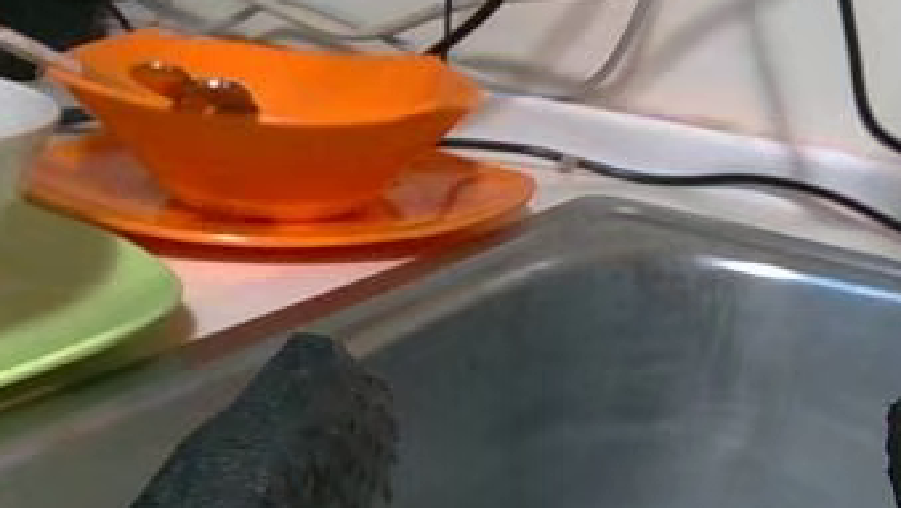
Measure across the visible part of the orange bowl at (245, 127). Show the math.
Actual span ≈ 13.2 cm
Edge pixels: (90, 112), (432, 146)
Apparent span = √((432 − 90)² + (146 − 112)²) = 344 px
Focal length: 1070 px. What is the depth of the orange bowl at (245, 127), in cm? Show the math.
Distance from the camera = focal length × actual span / apparent span = 1070 × 13.2 / 344 = 41.1 cm
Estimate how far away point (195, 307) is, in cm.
36.4
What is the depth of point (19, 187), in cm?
28.9
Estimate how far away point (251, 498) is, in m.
0.071
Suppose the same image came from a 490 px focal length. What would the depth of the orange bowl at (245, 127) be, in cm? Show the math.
Distance from the camera = focal length × actual span / apparent span = 490 × 13.2 / 344 = 18.8 cm
